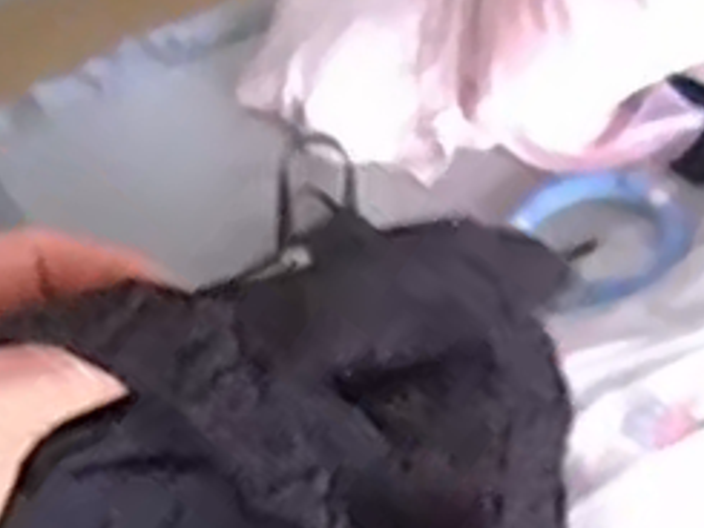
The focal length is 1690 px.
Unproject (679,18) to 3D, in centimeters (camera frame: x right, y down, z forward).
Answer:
(23.7, -17.8, 120.8)

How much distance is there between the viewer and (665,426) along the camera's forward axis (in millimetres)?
1035

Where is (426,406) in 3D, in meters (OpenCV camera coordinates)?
(0.021, 0.040, 0.477)

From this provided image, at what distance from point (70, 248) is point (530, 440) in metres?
0.183

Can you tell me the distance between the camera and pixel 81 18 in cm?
251.4

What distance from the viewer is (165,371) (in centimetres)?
38.2

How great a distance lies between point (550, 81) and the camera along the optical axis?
123.2cm

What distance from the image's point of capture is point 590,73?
4.035 feet

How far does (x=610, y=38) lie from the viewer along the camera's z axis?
121.9 cm

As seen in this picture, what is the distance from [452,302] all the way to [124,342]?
123 millimetres

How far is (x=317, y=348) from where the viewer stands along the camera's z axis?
1.451 ft

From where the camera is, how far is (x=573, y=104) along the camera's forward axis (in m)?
1.243

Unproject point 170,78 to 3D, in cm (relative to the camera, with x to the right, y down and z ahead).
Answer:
(-14.7, -15.2, 139.5)

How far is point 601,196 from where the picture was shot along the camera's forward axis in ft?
3.987
